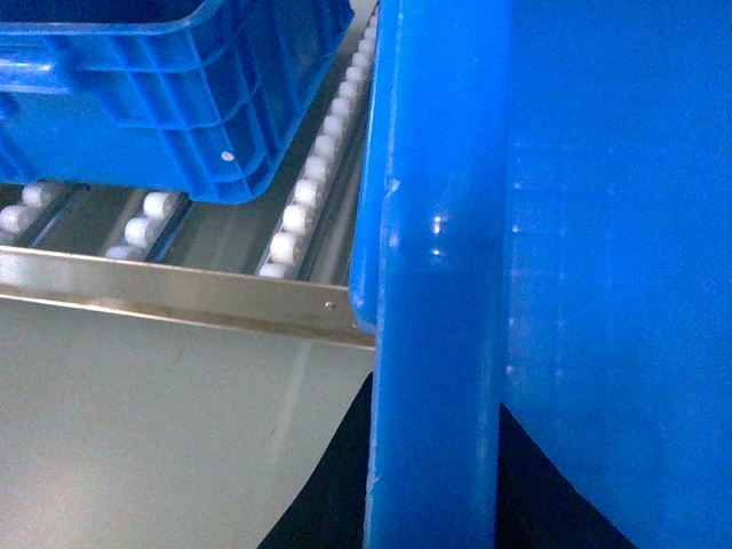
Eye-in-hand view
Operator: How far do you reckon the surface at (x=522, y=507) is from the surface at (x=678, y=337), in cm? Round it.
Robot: roughly 18 cm
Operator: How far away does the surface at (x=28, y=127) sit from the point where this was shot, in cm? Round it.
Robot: I'd say 39 cm.
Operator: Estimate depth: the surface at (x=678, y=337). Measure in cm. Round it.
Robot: Around 21 cm.
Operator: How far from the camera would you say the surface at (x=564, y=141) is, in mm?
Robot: Depth: 228 mm.
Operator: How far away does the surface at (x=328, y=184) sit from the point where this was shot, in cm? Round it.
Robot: That's 45 cm.
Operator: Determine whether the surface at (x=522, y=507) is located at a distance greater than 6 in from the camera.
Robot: No.
